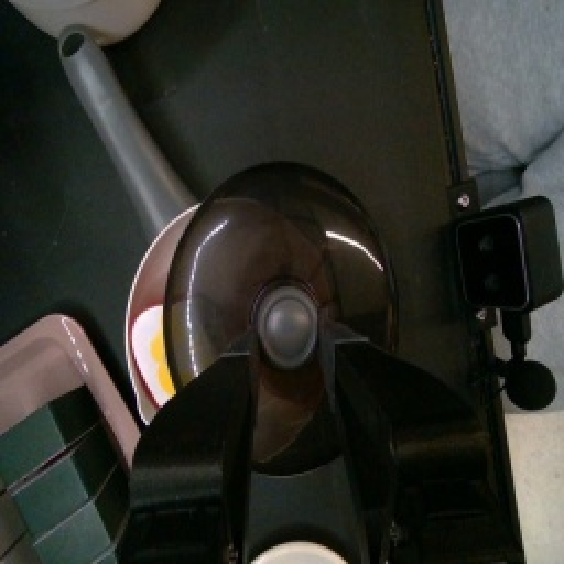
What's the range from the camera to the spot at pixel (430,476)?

Approximately 7.1cm.

